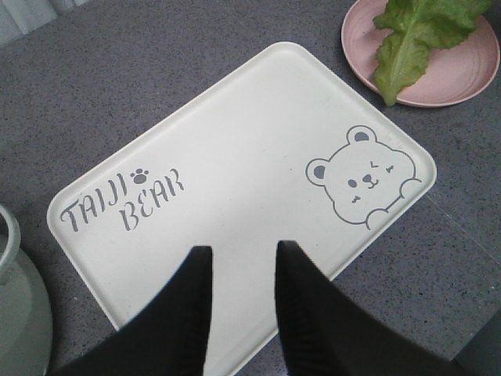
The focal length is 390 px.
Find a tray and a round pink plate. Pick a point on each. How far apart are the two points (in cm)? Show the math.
Tray: at (264, 160), depth: about 46.2 cm
Round pink plate: at (462, 70), depth: about 50.7 cm
Offset in the image plane: about 28.4 cm
Depth offset = 50.7 - 46.2 = 4.5 cm
Straight-line distance = sqrt(offset in the image plane^2 + depth offset^2) = sqrt(28.4^2 + 4.5^2) = 28.8 cm
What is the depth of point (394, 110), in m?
0.493
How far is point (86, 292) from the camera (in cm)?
40.8
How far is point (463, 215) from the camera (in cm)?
43.3
